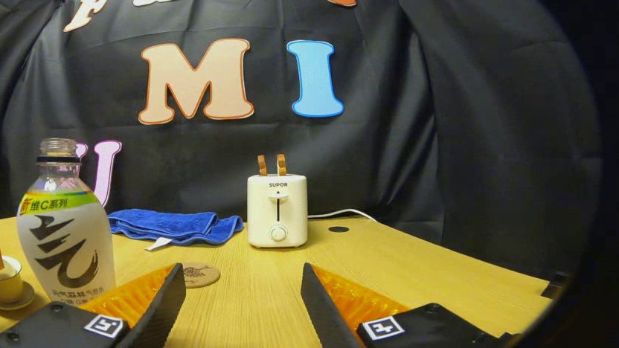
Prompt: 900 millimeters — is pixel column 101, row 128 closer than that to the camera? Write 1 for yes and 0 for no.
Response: 1

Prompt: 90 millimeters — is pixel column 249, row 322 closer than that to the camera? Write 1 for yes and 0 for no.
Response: 0

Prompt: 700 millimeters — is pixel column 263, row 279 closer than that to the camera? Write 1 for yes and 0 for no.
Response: 1

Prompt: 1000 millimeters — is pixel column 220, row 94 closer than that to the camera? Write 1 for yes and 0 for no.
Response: 1

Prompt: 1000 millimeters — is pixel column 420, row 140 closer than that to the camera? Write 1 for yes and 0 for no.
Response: 1

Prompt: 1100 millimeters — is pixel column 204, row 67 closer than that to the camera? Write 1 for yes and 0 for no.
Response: 1

